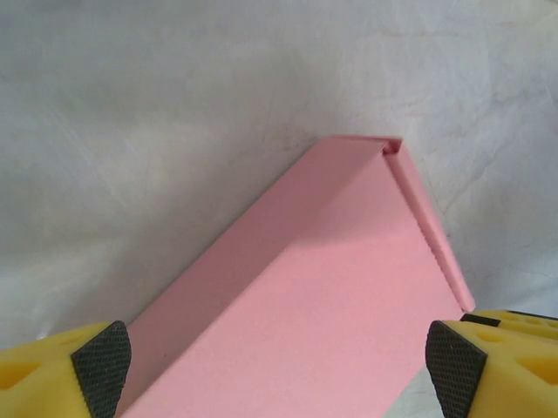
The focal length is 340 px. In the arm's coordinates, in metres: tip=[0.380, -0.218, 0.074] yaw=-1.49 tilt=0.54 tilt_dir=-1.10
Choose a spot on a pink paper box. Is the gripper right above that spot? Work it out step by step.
Pink paper box: at (302, 313)
Going straight down, the gripper lands at: (250, 311)
Gap right in the image ≈ 0.020 m
Gap up in the image ≈ -0.006 m
Image right, in the arm's axes = (cos(yaw), sin(yaw)) = (cos(-1.49), sin(-1.49)) = (0.081, -0.997)
Image up, in the arm's axes = (-sin(yaw), cos(yaw)) = (0.997, 0.081)
Move = gap right × image right + gap up × image up = 0.020 × (0.081, -0.997) + (-0.006) × (0.997, 0.081) = (-0.004, -0.020) m
Target = tip + move = (0.380, -0.218) + (-0.004, -0.020) = (0.376, -0.238) m
Length of the move = √((-0.004)² + (-0.020)²) = 0.02040 m
Lined up (within 0.02 m)? 0.02040 ≥ 0.02, so no
